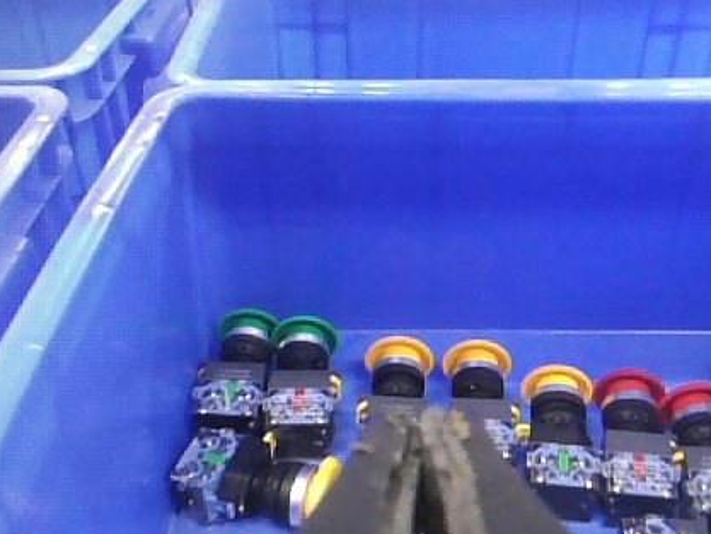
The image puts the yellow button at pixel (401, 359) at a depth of 18 in.
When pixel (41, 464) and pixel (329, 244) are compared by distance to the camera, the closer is pixel (41, 464).
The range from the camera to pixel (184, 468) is 16 in.
